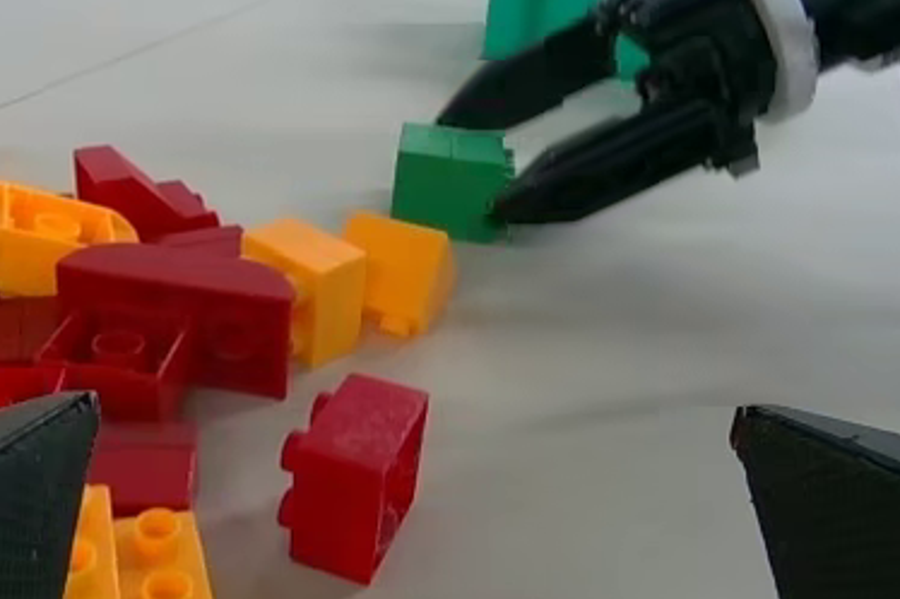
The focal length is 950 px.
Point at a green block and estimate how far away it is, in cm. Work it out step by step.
Location: (451, 174)
Edge pixels: (394, 177), (502, 189)
Span in pixels = sqrt((502 - 394)**2 + (189 - 177)**2) = 109 px
True span ~ 3.7 cm
Depth = focal length * true span / span in pixels = 950 * 3.7 / 109 = 32.2 cm
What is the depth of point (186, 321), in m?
0.232
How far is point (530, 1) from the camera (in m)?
0.522
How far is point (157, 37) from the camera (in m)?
0.539
